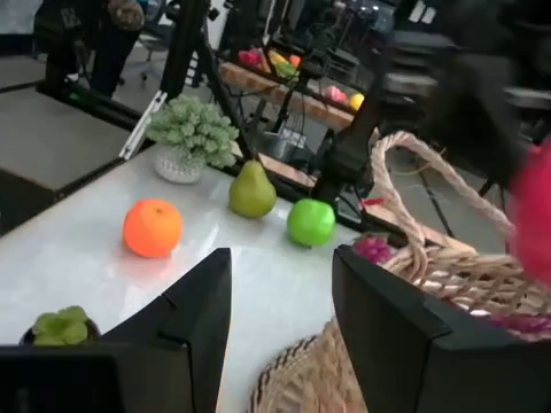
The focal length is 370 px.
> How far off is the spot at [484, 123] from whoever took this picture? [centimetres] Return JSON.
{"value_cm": 20.2}
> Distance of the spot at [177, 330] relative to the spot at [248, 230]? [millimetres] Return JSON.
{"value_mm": 550}
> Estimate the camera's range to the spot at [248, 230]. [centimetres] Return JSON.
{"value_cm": 61.0}
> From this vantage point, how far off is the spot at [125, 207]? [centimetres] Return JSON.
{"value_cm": 53.3}
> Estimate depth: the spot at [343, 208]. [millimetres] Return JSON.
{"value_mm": 771}
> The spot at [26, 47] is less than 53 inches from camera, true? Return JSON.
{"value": false}
